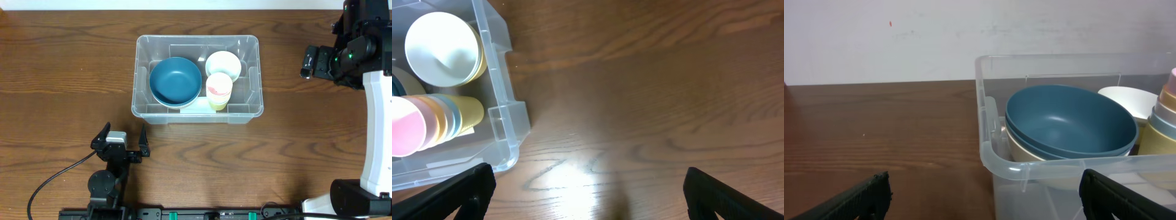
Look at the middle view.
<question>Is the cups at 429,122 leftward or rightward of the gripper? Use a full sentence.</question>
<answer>From the hand's current position, the cups at 429,122 is to the left.</answer>
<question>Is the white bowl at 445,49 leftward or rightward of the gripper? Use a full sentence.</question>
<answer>From the hand's current position, the white bowl at 445,49 is to the left.</answer>
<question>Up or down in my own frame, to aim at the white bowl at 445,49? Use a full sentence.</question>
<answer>Going by the hand-eye camera, the hand must shift toward the white bowl at 445,49 up.</answer>
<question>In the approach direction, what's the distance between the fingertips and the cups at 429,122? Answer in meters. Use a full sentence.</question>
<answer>Depth-wise, along the approach, the cups at 429,122 lies in front of the fingers by 0.144 m.</answer>
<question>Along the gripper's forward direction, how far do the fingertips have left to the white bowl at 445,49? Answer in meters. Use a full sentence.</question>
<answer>The along-axis distance from the fingertips to the white bowl at 445,49 works out to 0.286 m.</answer>
